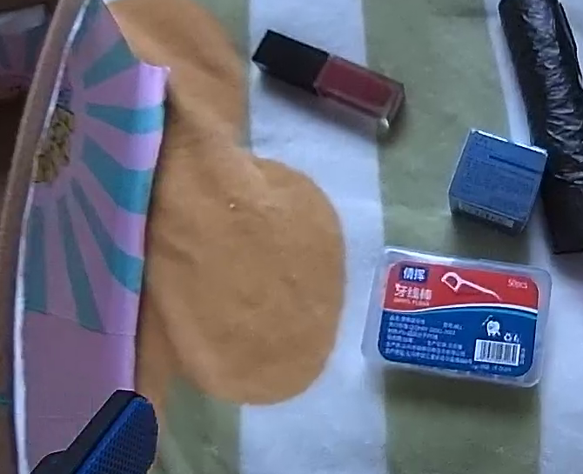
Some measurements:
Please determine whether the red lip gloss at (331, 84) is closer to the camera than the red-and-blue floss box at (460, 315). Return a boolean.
false
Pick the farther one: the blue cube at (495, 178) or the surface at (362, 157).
the surface at (362, 157)
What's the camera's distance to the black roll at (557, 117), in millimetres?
231 mm
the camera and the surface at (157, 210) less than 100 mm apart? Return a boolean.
false
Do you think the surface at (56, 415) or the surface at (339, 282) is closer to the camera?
the surface at (56, 415)
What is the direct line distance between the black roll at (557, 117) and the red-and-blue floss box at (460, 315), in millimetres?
109 mm
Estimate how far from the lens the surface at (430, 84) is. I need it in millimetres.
265 mm
